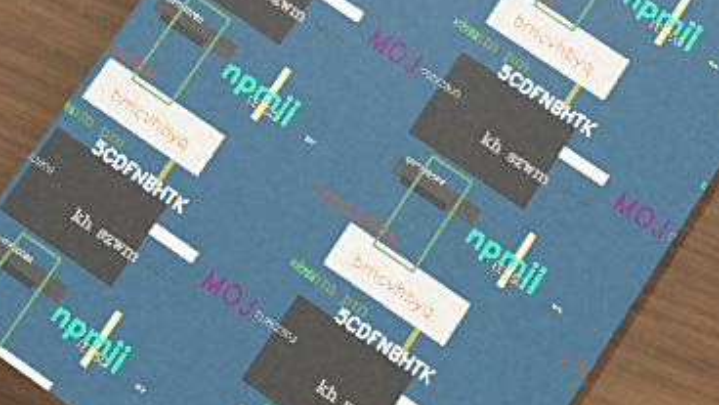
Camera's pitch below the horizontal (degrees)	85
